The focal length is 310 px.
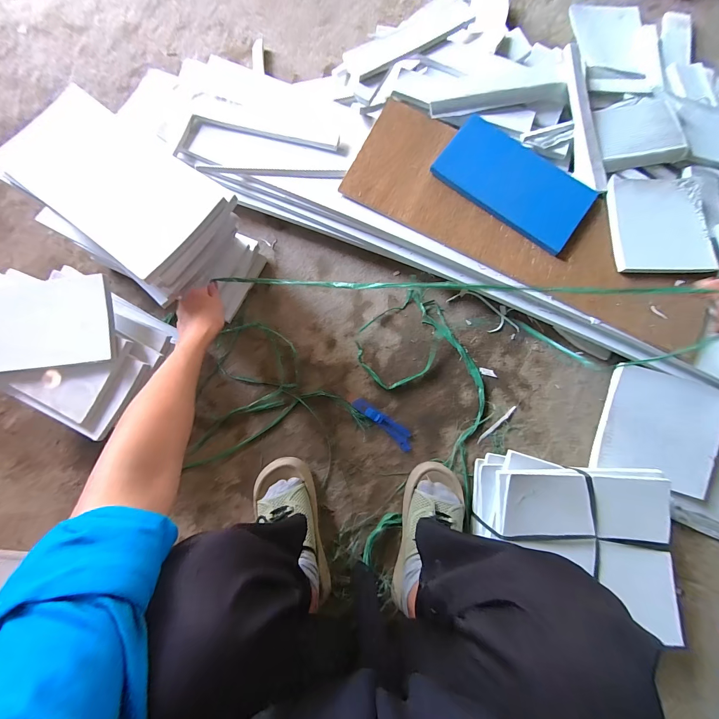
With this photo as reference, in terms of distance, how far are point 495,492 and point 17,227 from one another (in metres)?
1.055

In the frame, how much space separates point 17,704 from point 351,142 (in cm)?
75.2

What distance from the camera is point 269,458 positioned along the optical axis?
565mm

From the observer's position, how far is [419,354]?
0.611 meters

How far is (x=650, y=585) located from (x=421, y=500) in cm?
37.2

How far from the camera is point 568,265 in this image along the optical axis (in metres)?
0.567

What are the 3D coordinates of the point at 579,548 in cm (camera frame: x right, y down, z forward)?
(35.1, 30.3, 49.2)

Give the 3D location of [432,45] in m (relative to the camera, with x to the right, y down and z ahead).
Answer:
(0.149, -0.649, 0.641)

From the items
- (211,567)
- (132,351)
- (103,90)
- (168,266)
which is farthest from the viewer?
(103,90)

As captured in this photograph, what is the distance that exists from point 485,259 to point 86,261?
787mm

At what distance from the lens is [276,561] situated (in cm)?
25.8

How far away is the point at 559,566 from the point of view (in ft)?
0.768

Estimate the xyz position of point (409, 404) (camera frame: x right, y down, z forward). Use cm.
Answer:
(9.7, 8.9, 59.9)

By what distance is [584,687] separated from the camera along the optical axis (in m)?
0.178

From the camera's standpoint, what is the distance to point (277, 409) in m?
0.584

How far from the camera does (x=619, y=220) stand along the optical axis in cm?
57.8

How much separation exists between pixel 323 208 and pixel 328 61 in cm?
46.4

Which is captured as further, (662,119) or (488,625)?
(662,119)

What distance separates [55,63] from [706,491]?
1635 millimetres

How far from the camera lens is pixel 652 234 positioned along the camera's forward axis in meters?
0.570

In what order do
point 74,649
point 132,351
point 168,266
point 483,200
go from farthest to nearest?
point 483,200 → point 132,351 → point 168,266 → point 74,649

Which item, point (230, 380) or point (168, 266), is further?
point (230, 380)

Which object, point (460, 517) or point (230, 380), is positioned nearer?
point (460, 517)
